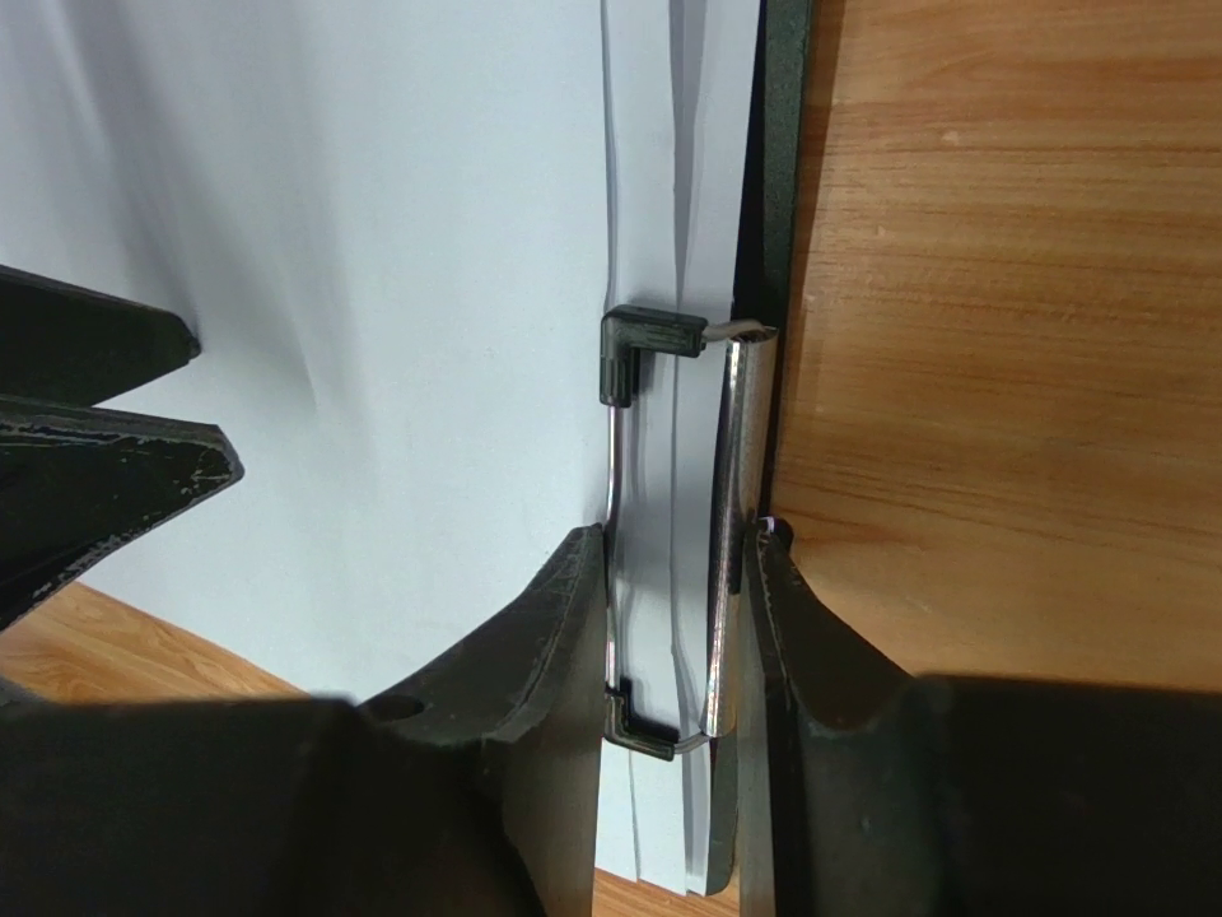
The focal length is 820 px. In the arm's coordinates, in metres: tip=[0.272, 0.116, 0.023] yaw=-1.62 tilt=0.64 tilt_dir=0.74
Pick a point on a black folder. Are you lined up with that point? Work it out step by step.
Black folder: at (783, 153)
Where the gripper would land if it went straight down: (680, 533)
Offset right in the picture ≈ 0.017 m
Offset up in the picture ≈ 0.068 m
Picture right, in the arm's axes = (cos(yaw), sin(yaw)) = (cos(-1.62), sin(-1.62)) = (-0.049, -0.999)
Picture up, in the arm's axes = (-sin(yaw), cos(yaw)) = (0.999, -0.049)
Move = offset right × picture right + offset up × picture up = 0.017 × (-0.049, -0.999) + 0.068 × (0.999, -0.049) = (0.067, -0.020) m
New position = tip + move = (0.272, 0.116) + (0.067, -0.020) = (0.339, 0.096) m
Length of the move = √(0.067² + (-0.020)²) = 0.070 m
Lined up (within 0.02 m)? 0.070 ≥ 0.02, so no
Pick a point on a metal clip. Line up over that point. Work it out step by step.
Metal clip: at (736, 479)
Where the gripper would land if it went straight down: (680, 533)
Offset right in the picture ≈ 0.012 m
Offset up in the picture ≈ 0.015 m
Picture right, in the arm's axes = (cos(yaw), sin(yaw)) = (cos(-1.62), sin(-1.62)) = (-0.049, -0.999)
Picture up, in the arm's axes = (-sin(yaw), cos(yaw)) = (0.999, -0.049)
Move = offset right × picture right + offset up × picture up = 0.012 × (-0.049, -0.999) + 0.015 × (0.999, -0.049) = (0.014, -0.013) m
New position = tip + move = (0.272, 0.116) + (0.014, -0.013) = (0.286, 0.103) m
Length of the move = √(0.014² + (-0.013)²) = 0.019 m
Already lined up (within 0.02 m)? 0.019 < 0.02, so yes
